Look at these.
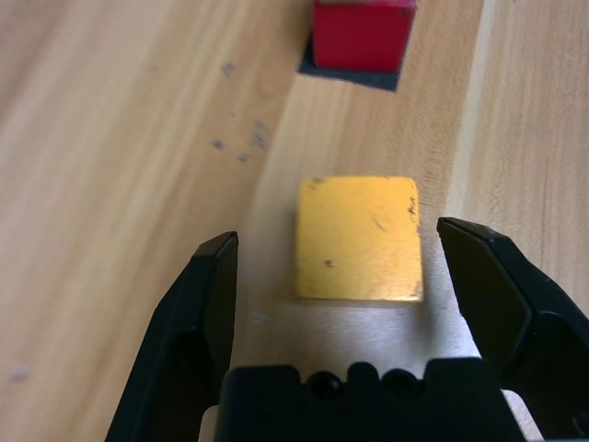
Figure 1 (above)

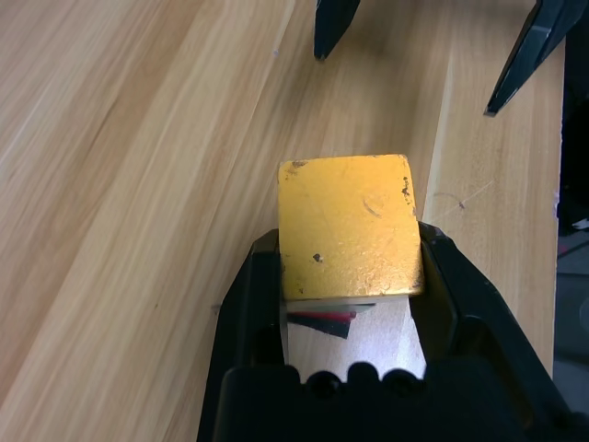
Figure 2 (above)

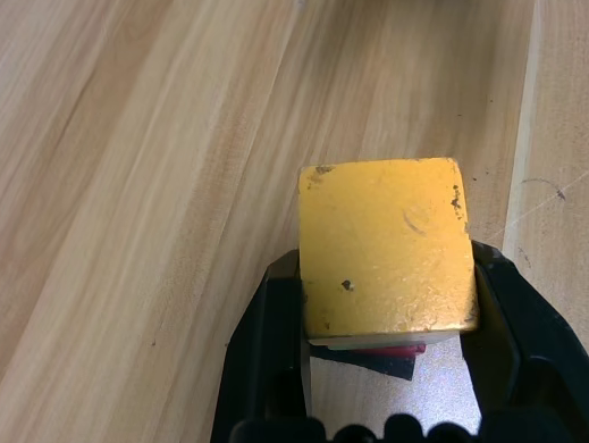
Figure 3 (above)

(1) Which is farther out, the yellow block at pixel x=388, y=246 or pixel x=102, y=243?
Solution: pixel x=102, y=243
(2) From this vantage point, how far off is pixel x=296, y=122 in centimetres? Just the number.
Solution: 25.1
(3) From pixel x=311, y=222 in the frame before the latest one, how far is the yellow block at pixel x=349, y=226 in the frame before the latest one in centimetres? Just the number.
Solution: 1.1
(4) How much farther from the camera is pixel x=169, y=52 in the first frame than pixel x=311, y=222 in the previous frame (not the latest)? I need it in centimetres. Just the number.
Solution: 8.0
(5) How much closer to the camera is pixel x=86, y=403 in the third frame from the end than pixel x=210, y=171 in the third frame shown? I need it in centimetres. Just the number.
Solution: 10.3
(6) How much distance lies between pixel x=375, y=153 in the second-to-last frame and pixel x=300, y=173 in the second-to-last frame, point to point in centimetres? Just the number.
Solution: 16.7
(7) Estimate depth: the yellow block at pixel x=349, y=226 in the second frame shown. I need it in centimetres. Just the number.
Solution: 10.6
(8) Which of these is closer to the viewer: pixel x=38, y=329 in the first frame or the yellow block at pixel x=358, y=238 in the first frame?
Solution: yellow block at pixel x=358, y=238 in the first frame
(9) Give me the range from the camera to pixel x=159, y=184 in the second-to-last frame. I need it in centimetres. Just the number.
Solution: 25.9
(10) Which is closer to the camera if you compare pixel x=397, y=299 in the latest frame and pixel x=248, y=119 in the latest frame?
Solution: pixel x=397, y=299 in the latest frame
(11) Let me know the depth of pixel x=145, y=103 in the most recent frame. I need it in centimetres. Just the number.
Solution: 26.3
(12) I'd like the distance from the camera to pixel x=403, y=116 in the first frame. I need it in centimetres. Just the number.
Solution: 16.9
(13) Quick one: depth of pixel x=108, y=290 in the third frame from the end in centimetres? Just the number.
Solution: 15.5
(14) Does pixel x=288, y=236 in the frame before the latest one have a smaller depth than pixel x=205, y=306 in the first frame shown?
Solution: no
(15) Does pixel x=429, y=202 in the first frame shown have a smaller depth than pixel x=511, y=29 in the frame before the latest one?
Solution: yes
